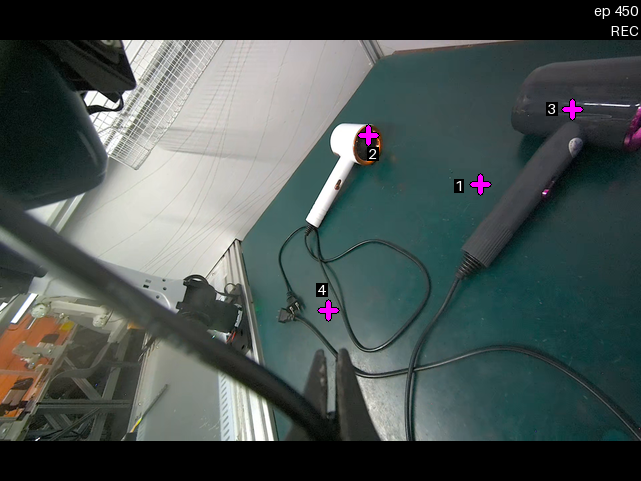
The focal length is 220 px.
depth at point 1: 0.330 m.
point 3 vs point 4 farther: Point 4.
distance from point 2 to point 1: 0.246 m.
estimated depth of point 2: 0.487 m.
